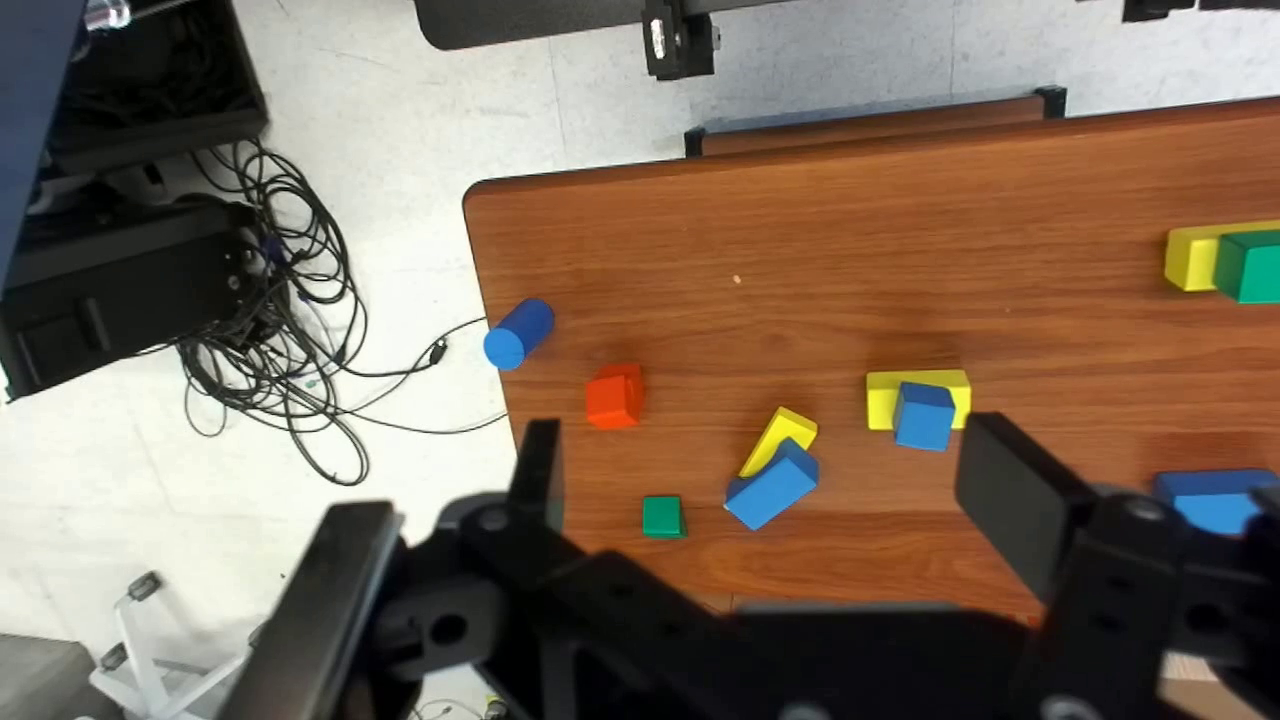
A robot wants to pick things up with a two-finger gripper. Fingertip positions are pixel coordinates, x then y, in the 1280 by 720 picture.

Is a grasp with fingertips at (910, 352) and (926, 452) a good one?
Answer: Yes

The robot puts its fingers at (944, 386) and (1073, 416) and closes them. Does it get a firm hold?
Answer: No

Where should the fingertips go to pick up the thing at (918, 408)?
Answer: [[872, 439], [969, 356]]

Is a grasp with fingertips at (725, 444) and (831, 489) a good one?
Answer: Yes

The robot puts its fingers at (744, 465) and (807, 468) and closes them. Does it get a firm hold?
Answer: No

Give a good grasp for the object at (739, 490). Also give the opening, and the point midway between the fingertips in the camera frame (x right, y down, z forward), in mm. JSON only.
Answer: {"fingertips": [[718, 464], [835, 469]], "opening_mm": 80, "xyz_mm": [94, 73, 509]}

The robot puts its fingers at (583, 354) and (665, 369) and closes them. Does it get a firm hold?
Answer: No

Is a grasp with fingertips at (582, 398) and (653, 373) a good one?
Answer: Yes

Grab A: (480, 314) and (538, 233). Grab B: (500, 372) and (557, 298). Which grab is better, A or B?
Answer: B

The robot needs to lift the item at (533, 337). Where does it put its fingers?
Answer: [[495, 305], [548, 355]]

